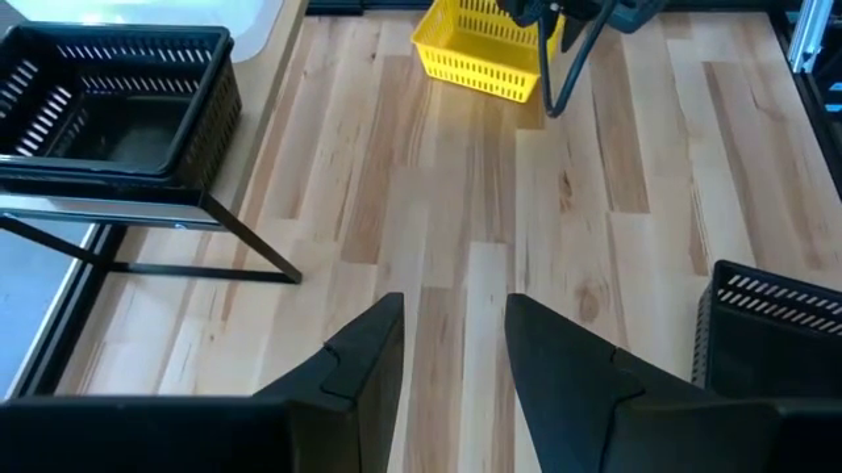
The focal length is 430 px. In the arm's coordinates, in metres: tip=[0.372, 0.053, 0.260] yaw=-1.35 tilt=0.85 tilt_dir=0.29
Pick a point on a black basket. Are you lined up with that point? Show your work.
Black basket: pixel (121, 105)
Where the gripper would land if it went straight down: (462, 420)
Error right in the image: about -0.252 m
Error up in the image: about 0.207 m
Image right, in the arm's axes = (cos(yaw), sin(yaw)) = (cos(-1.35), sin(-1.35)) = (0.219, -0.976)
Image up, in the arm's axes = (-sin(yaw), cos(yaw)) = (0.976, 0.219)
Move = error right * image right + error up * image up = -0.252 * (0.219, -0.976) + 0.207 * (0.976, 0.219) = (0.147, 0.291) m
Goal = tip + move = (0.372, 0.053) + (0.147, 0.291) = (0.519, 0.344) m
Length of the move = sqrt(0.147^2 + 0.291^2) = 0.326 m
Lined up (within 0.02 m)? 0.326 >= 0.02, so no
